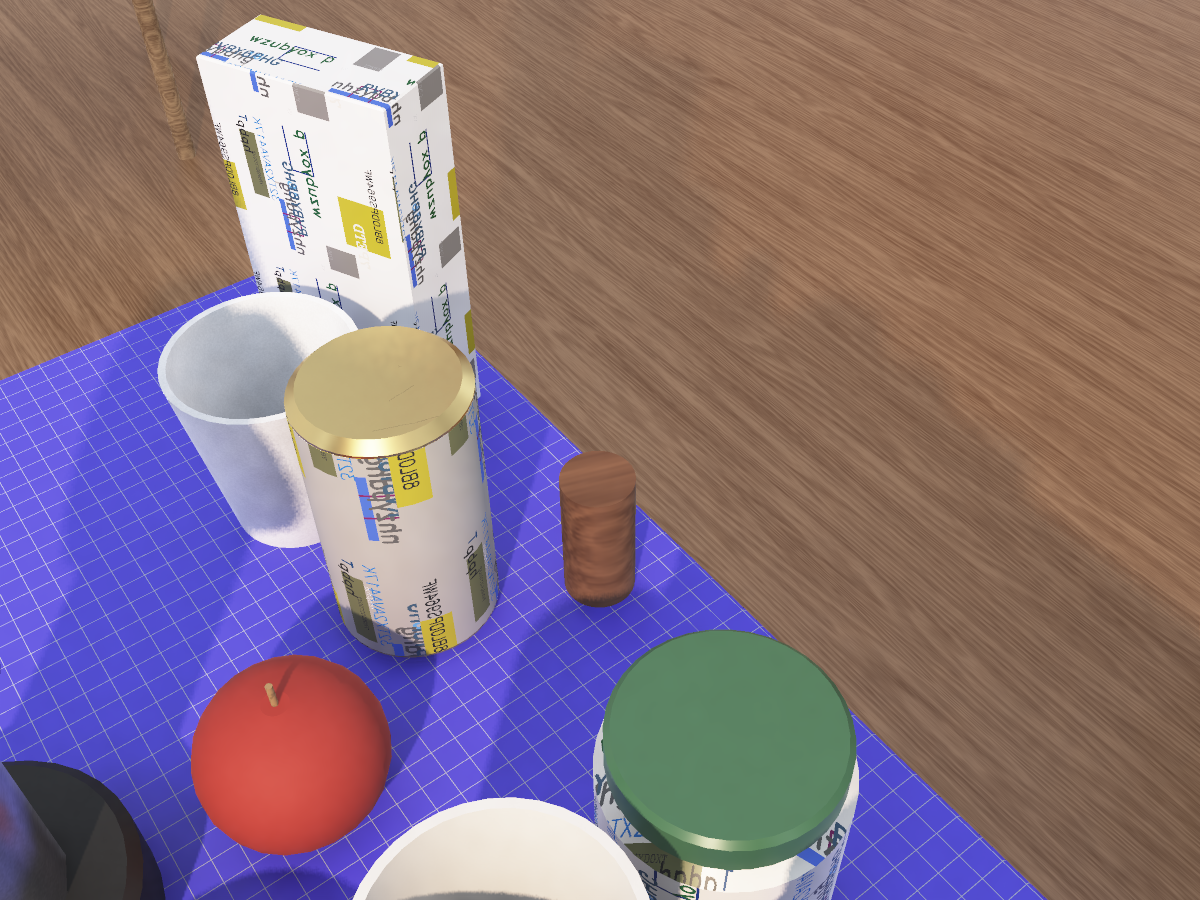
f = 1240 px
Of the can at (x=397, y=486) and the jar at (x=727, y=770), the shallower in depth is the jar.
Of the cup at (x=249, y=382) and point (x=366, y=460), the shallower in depth is point (x=366, y=460).
Of point (x=1165, y=899) and point (x=881, y=830), the shallower in depth is point (x=881, y=830).
Of point (x=1190, y=45) and the box at (x=343, y=174), the shallower in depth is the box at (x=343, y=174).
Of point (x=211, y=163) and point (x=607, y=862), the shallower in depth is point (x=607, y=862).
From the viewpoint of this photo, point (x=384, y=90) is 46.0 cm away.
The real-world distance between the box at (x=343, y=174) and point (x=366, y=460) is approximately 13.5 cm.
